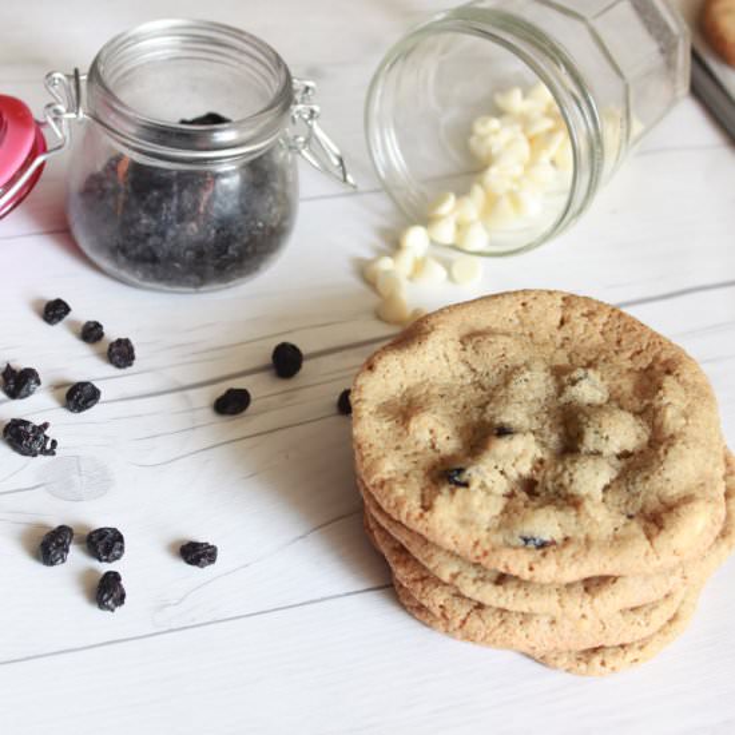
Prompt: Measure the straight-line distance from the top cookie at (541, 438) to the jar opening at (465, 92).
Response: roughly 17.3 cm

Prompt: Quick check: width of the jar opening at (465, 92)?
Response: roughly 7.0 cm

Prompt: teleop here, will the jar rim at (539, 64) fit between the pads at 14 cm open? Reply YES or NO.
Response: YES

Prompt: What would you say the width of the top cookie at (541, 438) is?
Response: roughly 9.4 cm

